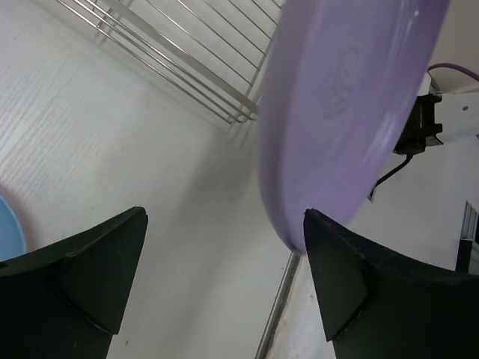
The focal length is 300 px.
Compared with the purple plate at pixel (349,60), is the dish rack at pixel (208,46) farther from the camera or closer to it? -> Farther.
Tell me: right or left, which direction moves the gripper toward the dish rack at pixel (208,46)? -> Left.
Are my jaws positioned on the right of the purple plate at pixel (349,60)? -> No.
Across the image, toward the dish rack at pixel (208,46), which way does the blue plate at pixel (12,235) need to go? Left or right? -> Right.
